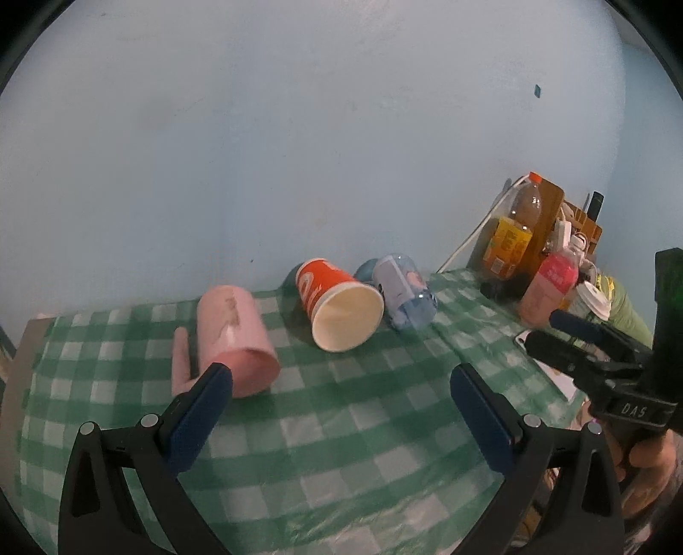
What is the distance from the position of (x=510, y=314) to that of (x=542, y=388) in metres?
0.18

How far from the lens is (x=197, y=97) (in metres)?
0.19

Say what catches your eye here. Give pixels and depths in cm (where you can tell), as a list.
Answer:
- green checked tablecloth [342, 427]: 22.2 cm
- red paper cup [337, 303]
- pink mug [233, 337]: 19.8 cm
- clear blue printed cup [406, 295]

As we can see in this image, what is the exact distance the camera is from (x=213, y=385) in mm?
91

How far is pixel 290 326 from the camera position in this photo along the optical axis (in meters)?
0.32

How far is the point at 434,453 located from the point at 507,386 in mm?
163

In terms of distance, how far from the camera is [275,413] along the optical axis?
0.725ft

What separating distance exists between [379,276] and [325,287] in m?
0.13

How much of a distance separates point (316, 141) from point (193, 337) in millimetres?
272

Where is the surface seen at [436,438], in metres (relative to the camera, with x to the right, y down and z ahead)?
(0.099, 0.158, 0.223)

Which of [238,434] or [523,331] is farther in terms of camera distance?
[523,331]

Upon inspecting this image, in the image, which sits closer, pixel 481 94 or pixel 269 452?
pixel 269 452

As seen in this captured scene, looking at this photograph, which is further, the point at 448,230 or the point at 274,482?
the point at 448,230

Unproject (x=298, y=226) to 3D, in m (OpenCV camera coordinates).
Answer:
(-0.054, -0.077, 0.339)

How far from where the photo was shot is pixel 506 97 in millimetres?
320

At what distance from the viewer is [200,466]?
15.7cm

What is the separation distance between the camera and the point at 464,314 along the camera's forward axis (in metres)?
0.41

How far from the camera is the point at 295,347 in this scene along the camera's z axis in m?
0.29
